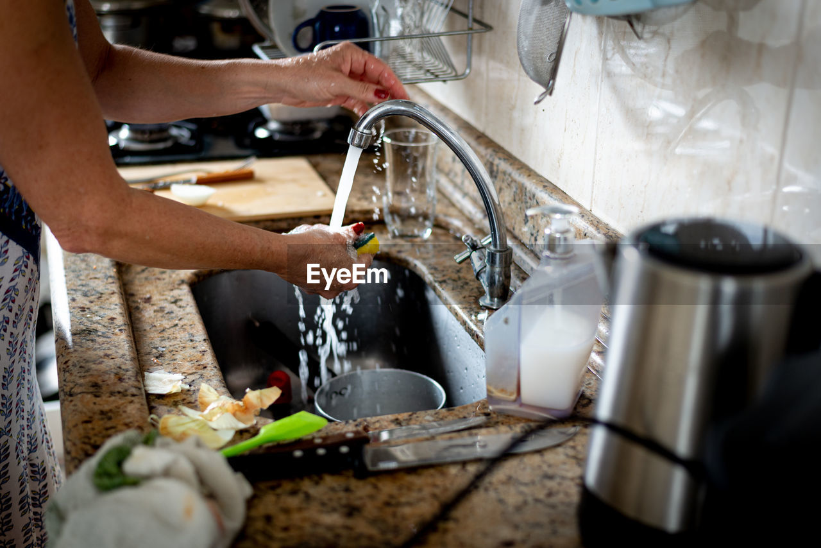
foreground pick, the clear glass tumbler at 410,181 vs the soap dispenser bottle = the soap dispenser bottle
the blue mug depth from viewpoint = 1.49 metres
the soap dispenser bottle grasp width = 0.10 metres
physical length of the clear glass tumbler at 410,181 = 0.15 metres
lens-to-serrated knife at 383,453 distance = 1.02 metres
the clear glass tumbler at 410,181 physical width = 0.07 metres
